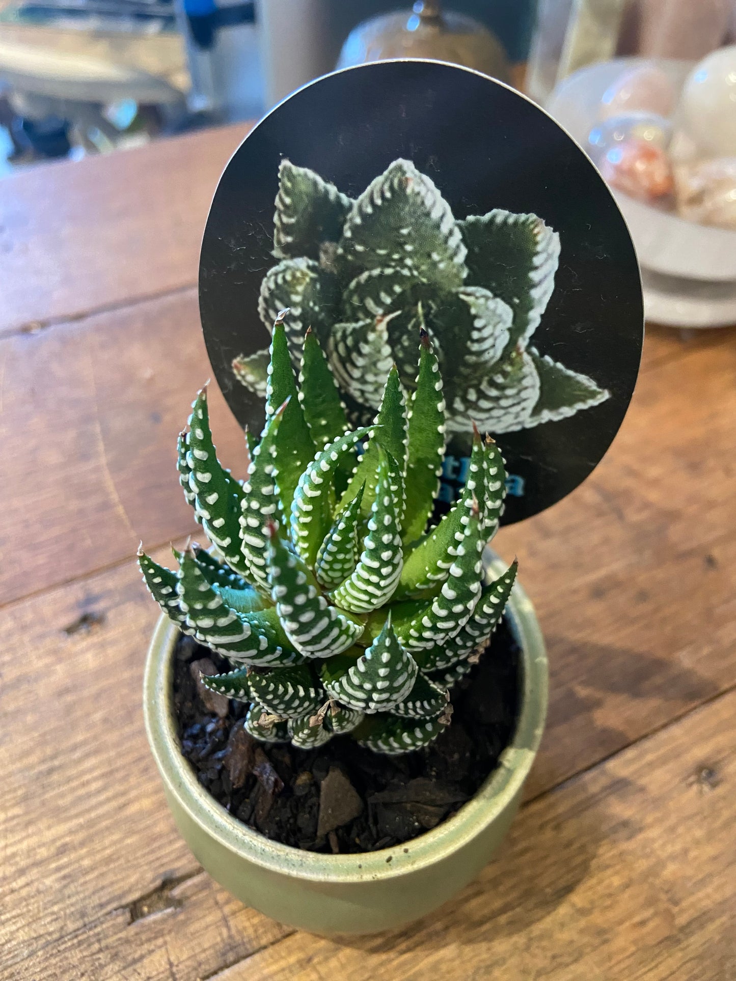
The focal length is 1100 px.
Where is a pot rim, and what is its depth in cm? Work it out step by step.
Position in the image: (352, 862)
Edge pixels: (167, 789), (538, 745)
Size in pixels = √((538 − 167)² + (789 − 745)²) = 374 px
Actual size ≈ 6.8 cm
Depth = focal length × actual size ÷ size in pixels = 1100 × 6.8 ÷ 374 = 20.0 cm
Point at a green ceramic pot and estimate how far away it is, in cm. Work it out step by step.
Position in the image: (349, 874)
Edge pixels: (185, 839), (520, 794)
Size in pixels = √((520 − 185)² + (839 − 794)²) = 338 px
Actual size ≈ 6.1 cm
Depth = focal length × actual size ÷ size in pixels = 1100 × 6.1 ÷ 338 = 19.9 cm
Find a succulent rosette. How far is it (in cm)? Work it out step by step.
Position in the image: (335, 559)
Edge pixels: (316, 335), (363, 744)
Size in pixels = √((363 − 316)² + (744 − 335)²) = 412 px
Actual size ≈ 6.9 cm
Depth = focal length × actual size ÷ size in pixels = 1100 × 6.9 ÷ 412 = 18.4 cm
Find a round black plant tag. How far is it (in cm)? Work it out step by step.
Position in the image: (431, 257)
Edge pixels: (242, 143), (631, 390)
Size in pixels = √((631 − 242)² + (390 − 143)²) = 461 px
Actual size ≈ 8.2 cm
Depth = focal length × actual size ÷ size in pixels = 1100 × 8.2 ÷ 461 = 19.6 cm
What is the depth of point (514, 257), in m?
0.190
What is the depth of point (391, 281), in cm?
20.1
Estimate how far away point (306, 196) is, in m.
0.195
